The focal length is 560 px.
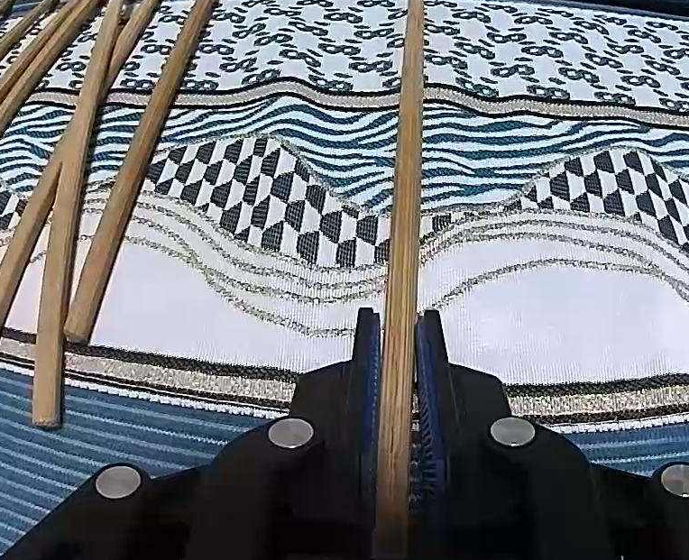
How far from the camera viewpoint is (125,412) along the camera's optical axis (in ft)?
0.422

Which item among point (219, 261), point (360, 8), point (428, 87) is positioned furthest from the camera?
point (360, 8)

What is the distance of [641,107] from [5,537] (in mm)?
233

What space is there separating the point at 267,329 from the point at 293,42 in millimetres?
113

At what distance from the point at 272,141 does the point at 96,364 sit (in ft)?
0.276

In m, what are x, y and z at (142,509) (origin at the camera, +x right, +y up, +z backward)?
(-0.029, -0.034, -0.073)

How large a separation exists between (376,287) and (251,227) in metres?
0.039

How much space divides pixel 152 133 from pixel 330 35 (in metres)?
0.077

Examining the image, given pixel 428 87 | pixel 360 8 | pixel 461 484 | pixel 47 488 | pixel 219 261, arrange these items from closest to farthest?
pixel 461 484 < pixel 47 488 < pixel 219 261 < pixel 428 87 < pixel 360 8

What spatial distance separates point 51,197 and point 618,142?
0.605ft

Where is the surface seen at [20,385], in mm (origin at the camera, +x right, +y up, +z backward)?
(-89, -32, -133)

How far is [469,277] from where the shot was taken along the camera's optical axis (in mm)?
140

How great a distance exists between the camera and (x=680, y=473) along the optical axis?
70 millimetres

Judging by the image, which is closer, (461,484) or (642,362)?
(461,484)

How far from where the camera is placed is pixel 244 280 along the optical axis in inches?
5.69

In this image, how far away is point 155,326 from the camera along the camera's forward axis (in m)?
0.140

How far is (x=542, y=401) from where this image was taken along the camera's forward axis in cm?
12.3

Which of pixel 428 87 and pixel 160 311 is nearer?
pixel 160 311

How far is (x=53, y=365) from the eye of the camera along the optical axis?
0.131m

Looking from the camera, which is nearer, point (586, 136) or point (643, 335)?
point (643, 335)

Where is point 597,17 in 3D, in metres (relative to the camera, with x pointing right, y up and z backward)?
(0.104, 0.106, -0.193)

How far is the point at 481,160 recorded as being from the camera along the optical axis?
0.520ft

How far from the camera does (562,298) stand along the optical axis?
134 mm
